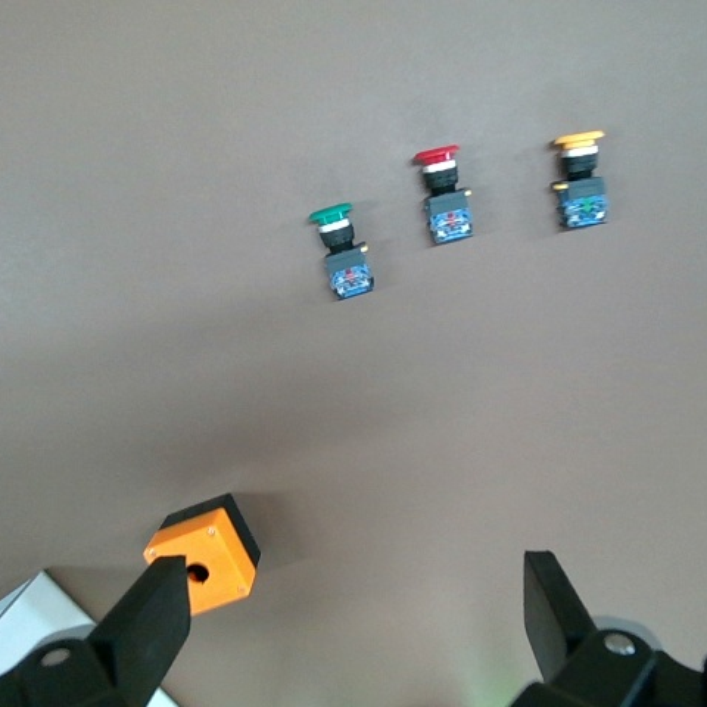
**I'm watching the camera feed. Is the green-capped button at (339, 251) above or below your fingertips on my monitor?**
above

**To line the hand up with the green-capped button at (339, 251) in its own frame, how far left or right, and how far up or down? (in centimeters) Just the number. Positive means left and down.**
3.3, -11.1

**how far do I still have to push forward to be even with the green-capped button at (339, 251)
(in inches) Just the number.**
13.4

